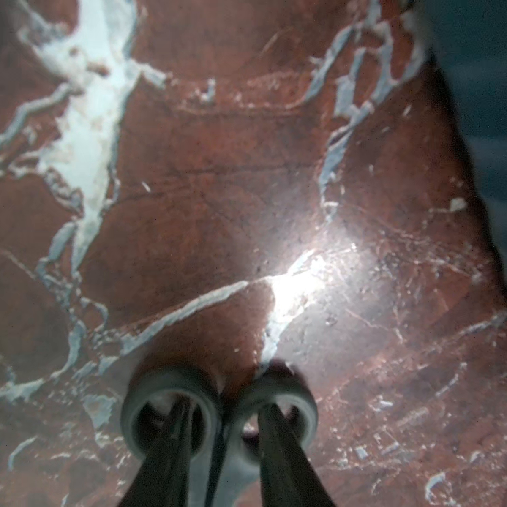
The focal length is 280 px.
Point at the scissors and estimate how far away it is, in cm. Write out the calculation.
Location: (205, 455)
Edges: (124, 436), (313, 436)
Span in the image = 313 - 124 = 189 px
Actual span ≈ 6.3 cm
Depth = focal length × actual span / span in the image = 280 × 6.3 / 189 = 9.3 cm
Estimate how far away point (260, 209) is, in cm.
7.6
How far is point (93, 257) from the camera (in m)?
0.08
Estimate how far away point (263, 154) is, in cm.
7.2
